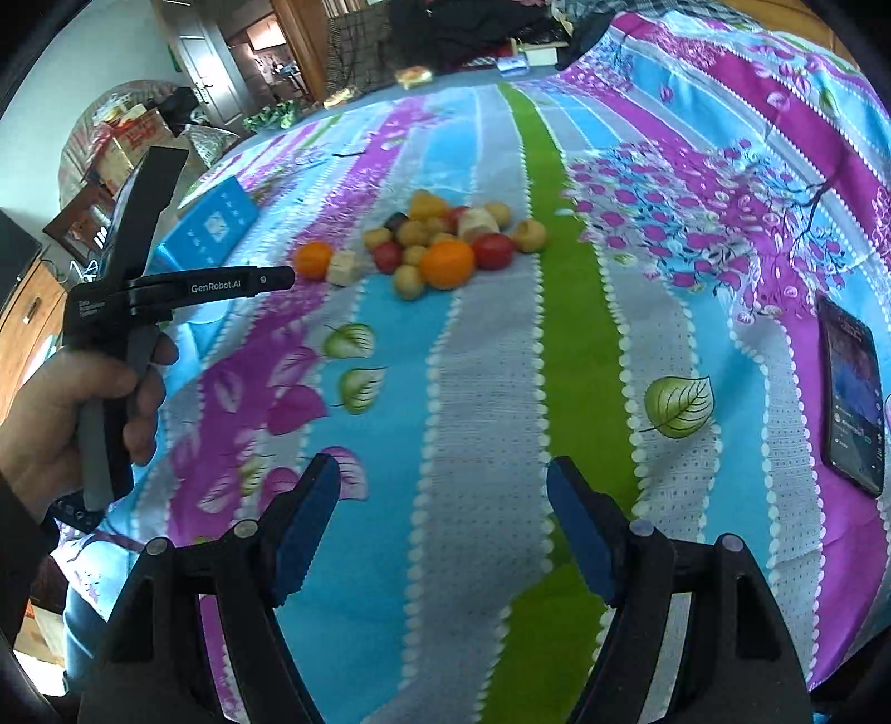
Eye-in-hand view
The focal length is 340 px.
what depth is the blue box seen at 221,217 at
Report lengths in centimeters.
Approximately 34.8 centimeters
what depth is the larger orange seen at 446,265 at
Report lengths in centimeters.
Approximately 22.5 centimeters
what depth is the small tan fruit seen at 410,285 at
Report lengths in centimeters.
Approximately 23.3 centimeters
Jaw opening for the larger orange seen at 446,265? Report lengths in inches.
Approximately 1.5 inches
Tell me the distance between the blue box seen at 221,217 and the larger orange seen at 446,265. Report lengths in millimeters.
Approximately 347 millimeters
